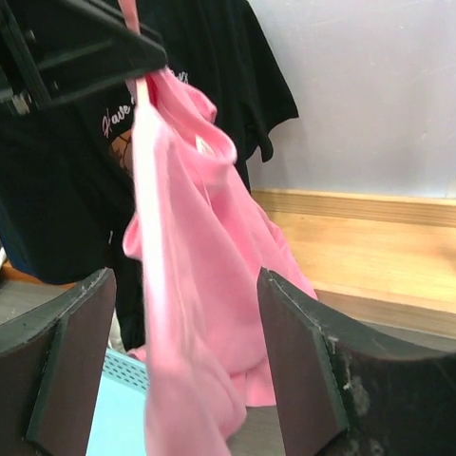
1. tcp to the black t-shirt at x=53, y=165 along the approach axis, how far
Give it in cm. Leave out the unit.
23.7
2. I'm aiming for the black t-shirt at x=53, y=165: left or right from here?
left
